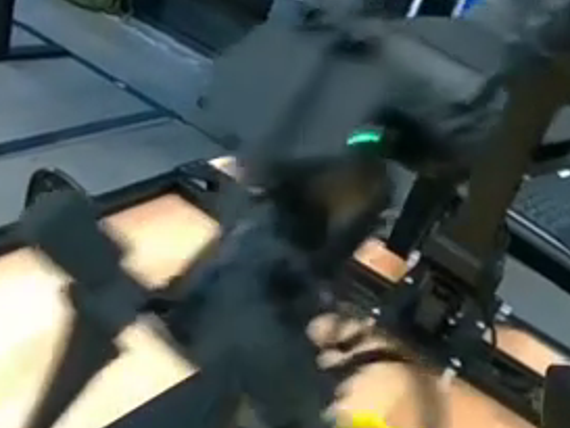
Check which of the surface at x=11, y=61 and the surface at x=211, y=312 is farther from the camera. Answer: surface at x=11, y=61
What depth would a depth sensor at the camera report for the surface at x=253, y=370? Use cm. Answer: 28.4
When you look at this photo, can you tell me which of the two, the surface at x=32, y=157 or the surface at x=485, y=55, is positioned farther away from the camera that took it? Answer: surface at x=32, y=157
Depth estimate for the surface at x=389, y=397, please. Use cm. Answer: 68.7
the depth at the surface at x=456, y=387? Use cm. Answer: 74.5
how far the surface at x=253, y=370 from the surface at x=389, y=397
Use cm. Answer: 44.0
